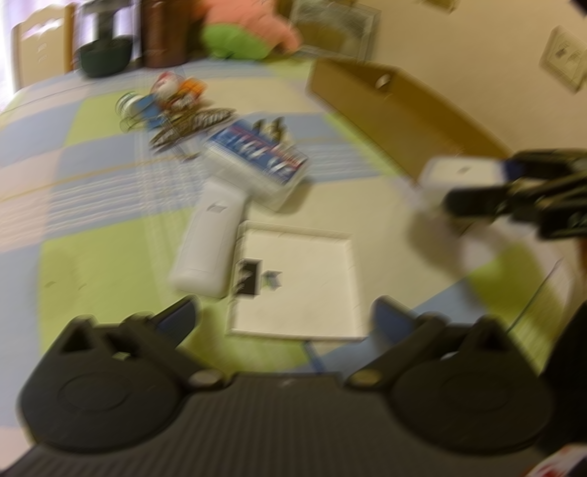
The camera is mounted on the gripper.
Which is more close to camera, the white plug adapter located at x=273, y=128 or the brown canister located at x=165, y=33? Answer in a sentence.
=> Measured from the camera, the closer of the white plug adapter located at x=273, y=128 and the brown canister located at x=165, y=33 is the white plug adapter.
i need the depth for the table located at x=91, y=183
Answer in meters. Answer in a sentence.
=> The table located at x=91, y=183 appears at a camera distance of 0.212 m.
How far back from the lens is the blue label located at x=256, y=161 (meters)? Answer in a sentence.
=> The estimated depth of the blue label located at x=256, y=161 from the camera is 0.209 m.
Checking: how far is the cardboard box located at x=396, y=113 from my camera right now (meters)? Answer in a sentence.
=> The z-distance from the camera to the cardboard box located at x=396, y=113 is 0.283 m.
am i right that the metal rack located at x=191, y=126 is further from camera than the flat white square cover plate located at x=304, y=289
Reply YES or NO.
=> YES.
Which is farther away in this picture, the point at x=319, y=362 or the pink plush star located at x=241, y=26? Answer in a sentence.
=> Looking at the point at x=319, y=362 and the pink plush star located at x=241, y=26, the one further back is the pink plush star located at x=241, y=26.
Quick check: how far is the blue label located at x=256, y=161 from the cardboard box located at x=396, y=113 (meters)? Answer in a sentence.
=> The blue label located at x=256, y=161 and the cardboard box located at x=396, y=113 are 0.189 m apart.
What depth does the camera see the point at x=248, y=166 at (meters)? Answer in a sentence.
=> From where the picture was taken, the point at x=248, y=166 is about 0.207 m away.
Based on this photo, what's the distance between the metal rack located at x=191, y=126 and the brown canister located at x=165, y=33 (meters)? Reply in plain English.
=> Straight-line distance, the metal rack located at x=191, y=126 to the brown canister located at x=165, y=33: 0.282 m.
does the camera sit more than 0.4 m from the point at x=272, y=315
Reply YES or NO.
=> NO.
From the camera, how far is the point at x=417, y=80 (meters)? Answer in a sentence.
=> In camera coordinates, the point at x=417, y=80 has a depth of 0.489 m.
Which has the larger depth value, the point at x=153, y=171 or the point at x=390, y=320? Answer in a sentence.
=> Between the point at x=390, y=320 and the point at x=153, y=171, the one that lies farther from the camera is the point at x=153, y=171.
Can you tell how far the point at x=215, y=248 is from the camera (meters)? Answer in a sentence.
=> The point at x=215, y=248 lies at roughly 0.182 m from the camera.
